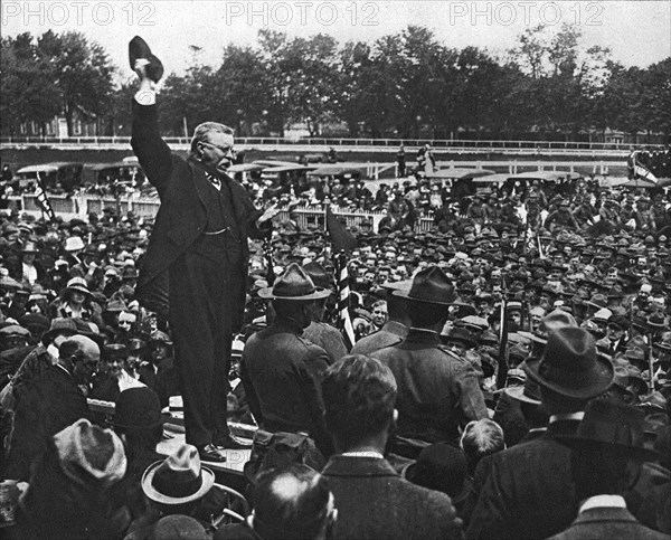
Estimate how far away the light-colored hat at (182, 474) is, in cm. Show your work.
Edges: (145, 497), (202, 461)
True span ≈ 29.3 cm
Apparent span = √((202 - 145)² + (497 - 461)²) = 67 px
Focal length ≈ 920 px
Depth = focal length · true span / apparent span = 920 · 29.3 / 67 = 402.3 cm
